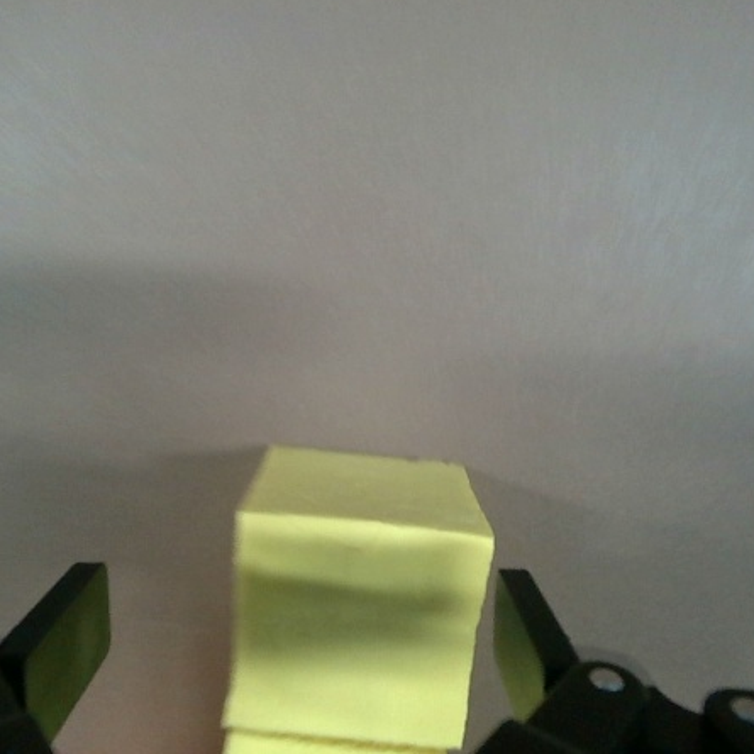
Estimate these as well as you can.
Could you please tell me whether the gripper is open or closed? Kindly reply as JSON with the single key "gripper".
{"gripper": "open"}

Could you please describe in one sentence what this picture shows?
A pale yellow, paper-like block sits between the two dark fingers of an open gripper, in front of a plain grey surface.

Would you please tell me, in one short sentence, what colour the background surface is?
The background surface is grey.

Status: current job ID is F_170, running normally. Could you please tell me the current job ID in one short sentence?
The current job ID is F_170.

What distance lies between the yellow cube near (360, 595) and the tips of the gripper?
1.5 centimeters

